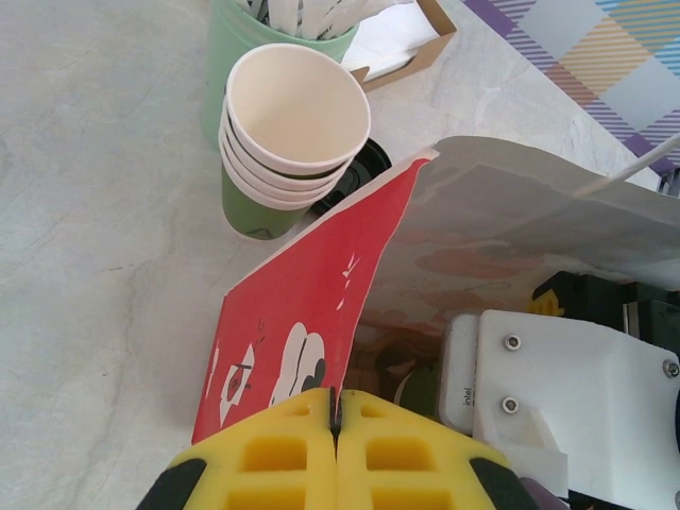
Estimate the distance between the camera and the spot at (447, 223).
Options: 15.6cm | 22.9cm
15.6cm
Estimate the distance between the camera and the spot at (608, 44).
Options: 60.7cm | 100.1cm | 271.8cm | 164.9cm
60.7cm
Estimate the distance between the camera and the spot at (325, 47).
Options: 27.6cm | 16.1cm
27.6cm
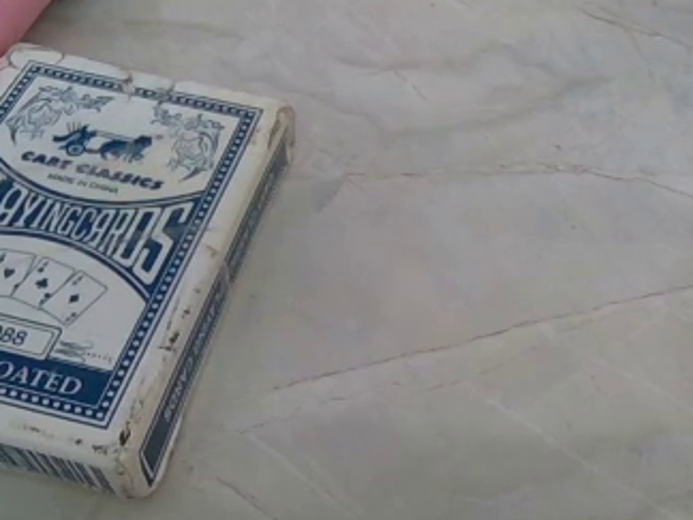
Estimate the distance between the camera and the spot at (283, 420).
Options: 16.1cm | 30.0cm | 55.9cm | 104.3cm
16.1cm
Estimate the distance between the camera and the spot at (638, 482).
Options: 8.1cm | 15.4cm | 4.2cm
15.4cm
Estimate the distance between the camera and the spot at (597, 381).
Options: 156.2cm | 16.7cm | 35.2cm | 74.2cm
16.7cm
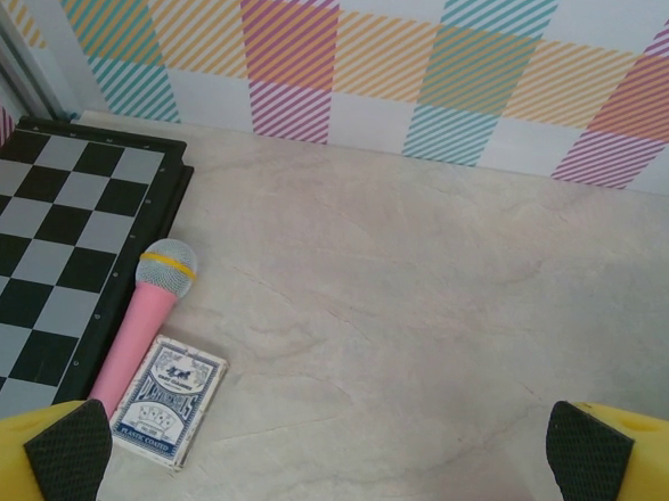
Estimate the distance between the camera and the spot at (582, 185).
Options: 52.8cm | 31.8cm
52.8cm
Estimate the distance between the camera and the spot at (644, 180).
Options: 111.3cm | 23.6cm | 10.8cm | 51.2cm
51.2cm
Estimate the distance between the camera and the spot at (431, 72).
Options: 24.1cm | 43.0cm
43.0cm
